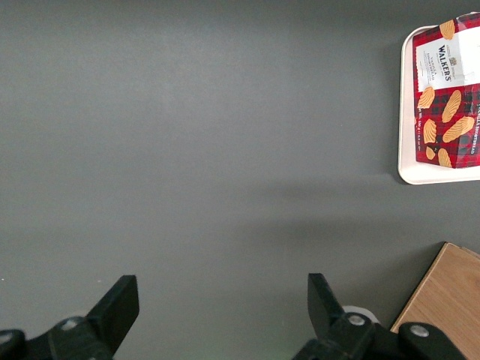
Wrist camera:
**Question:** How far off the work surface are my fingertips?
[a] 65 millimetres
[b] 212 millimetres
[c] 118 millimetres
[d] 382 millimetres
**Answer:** d

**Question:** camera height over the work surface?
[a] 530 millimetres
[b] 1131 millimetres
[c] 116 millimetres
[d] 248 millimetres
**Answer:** a

